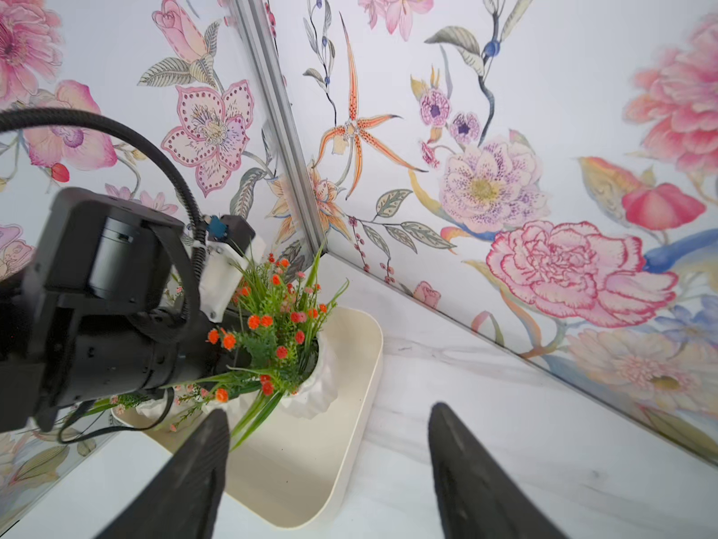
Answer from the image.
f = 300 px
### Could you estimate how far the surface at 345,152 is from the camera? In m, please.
0.468 m

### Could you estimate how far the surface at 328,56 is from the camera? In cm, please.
38.1 cm

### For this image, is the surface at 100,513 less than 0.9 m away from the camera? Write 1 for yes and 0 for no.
1

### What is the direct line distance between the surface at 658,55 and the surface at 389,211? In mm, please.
306 mm

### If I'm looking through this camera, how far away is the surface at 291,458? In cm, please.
39.8 cm

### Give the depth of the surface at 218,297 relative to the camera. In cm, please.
24.5 cm

